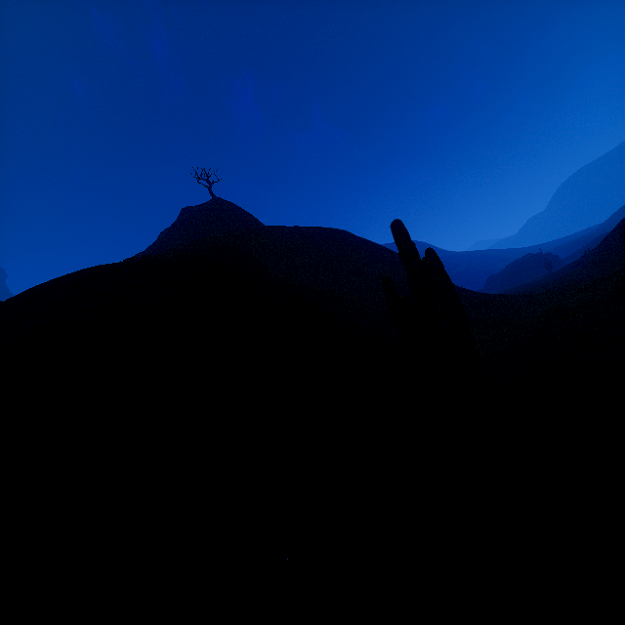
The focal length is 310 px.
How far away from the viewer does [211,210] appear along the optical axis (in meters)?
30.6

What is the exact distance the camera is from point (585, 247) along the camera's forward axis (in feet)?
222

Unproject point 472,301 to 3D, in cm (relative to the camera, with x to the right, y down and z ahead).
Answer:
(1002, -70, 1961)

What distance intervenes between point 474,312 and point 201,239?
17.3 meters

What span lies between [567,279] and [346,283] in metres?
19.1

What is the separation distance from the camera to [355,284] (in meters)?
23.1

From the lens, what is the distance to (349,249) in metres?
25.9

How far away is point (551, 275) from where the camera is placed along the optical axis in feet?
129

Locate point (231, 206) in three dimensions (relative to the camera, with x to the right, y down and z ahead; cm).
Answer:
(-831, -1092, 3222)

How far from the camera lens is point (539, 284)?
35.2 m

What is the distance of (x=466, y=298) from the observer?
854 inches

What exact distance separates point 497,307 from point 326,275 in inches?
446

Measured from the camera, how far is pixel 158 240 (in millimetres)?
31297

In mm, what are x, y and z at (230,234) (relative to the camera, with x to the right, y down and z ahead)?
(-5345, -5089, 20484)

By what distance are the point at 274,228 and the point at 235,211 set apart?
943 cm

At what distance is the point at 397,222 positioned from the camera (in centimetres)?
715
